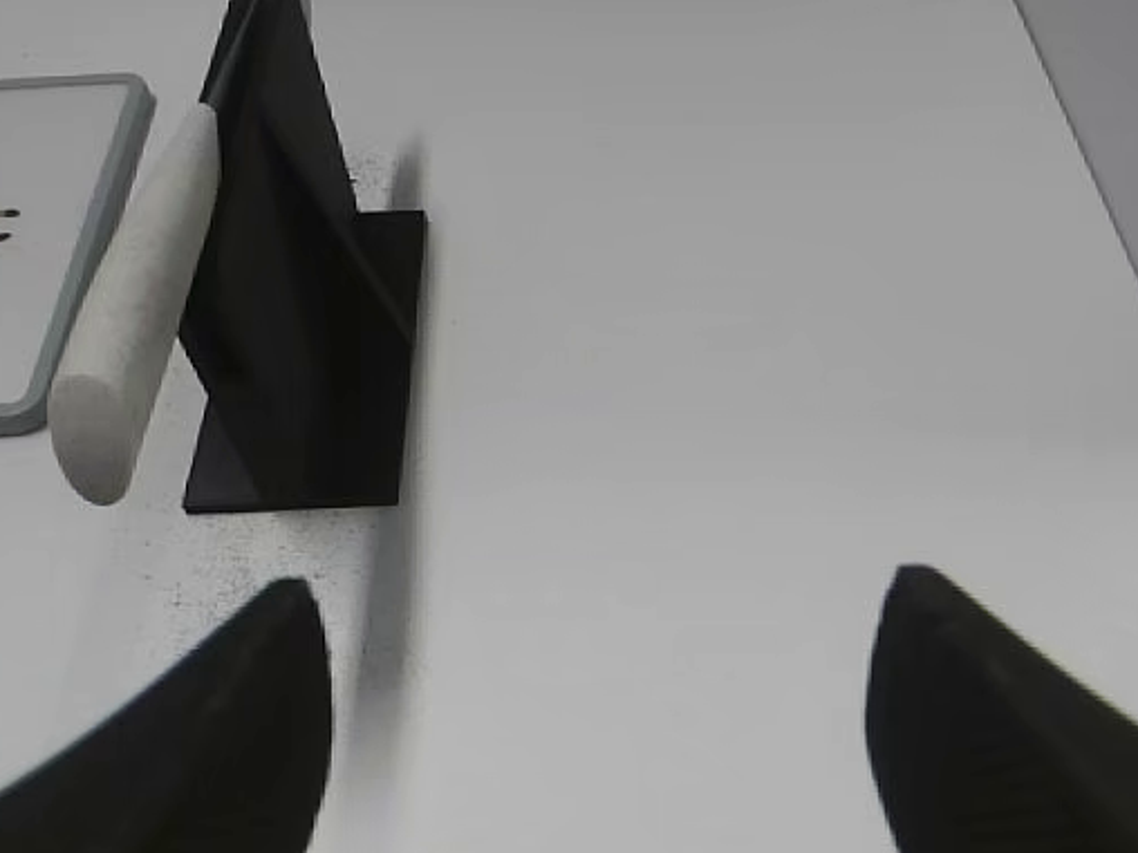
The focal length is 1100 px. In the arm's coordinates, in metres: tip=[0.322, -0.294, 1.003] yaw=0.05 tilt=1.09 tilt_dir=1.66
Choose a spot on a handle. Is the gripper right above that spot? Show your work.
Handle: pixel (122, 341)
Going straight down, the gripper lands: below the picture
Offset right in the picture ≈ -0.116 m
Offset up in the picture ≈ 0.123 m
Picture right, in the arm's axes = (cos(yaw), sin(yaw)) = (cos(0.05), sin(0.05)) = (0.999, 0.050)
Picture up, in the arm's axes = (-sin(yaw), cos(yaw)) = (-0.050, 0.999)
Move = offset right × picture right + offset up × picture up = -0.116 × (0.999, 0.050) + 0.123 × (-0.050, 0.999) = (-0.122, 0.117) m
Target = tip + move = (0.322, -0.294) + (-0.122, 0.117) = (0.200, -0.177) m
Length of the move = √((-0.122)² + 0.117²) = 0.169 m
Lined up (within 0.02 m)? 0.169 ≥ 0.02, so no
